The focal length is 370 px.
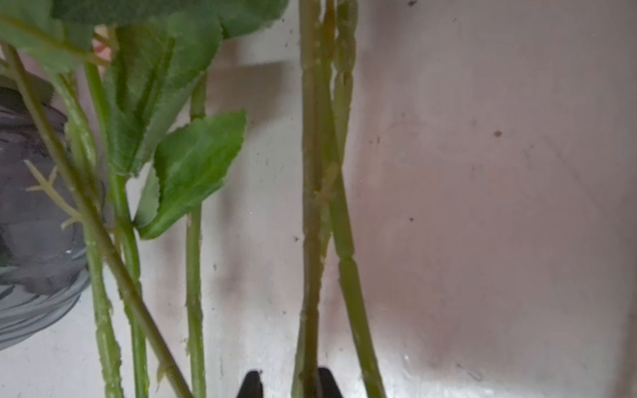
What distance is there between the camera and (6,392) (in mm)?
184

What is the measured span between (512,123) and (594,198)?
27 millimetres

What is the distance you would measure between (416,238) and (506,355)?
0.129 ft

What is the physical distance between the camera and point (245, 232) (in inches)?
5.43

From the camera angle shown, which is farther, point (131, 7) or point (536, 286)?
point (536, 286)

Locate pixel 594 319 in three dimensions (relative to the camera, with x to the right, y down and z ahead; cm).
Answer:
(7.3, 3.0, 10.9)

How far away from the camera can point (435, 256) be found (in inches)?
4.70

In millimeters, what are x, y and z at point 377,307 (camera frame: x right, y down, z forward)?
(18, 33, 126)

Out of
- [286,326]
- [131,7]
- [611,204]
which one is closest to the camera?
[131,7]

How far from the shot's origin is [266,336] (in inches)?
5.45

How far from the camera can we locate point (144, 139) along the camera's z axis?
0.336 ft

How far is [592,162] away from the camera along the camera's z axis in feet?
0.348

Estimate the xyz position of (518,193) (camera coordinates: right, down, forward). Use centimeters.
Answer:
(5.6, -0.2, 11.2)

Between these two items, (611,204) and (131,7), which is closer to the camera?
(131,7)

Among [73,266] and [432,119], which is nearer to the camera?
[432,119]

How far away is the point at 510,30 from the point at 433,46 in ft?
0.067

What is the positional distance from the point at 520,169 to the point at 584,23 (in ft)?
0.128

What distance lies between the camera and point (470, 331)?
0.388ft

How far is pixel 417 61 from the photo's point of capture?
0.116 meters

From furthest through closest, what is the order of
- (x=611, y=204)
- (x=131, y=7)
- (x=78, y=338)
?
(x=78, y=338)
(x=611, y=204)
(x=131, y=7)

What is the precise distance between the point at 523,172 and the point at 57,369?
21.2 centimetres

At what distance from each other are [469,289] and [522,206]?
0.027 meters

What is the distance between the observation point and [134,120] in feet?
0.329
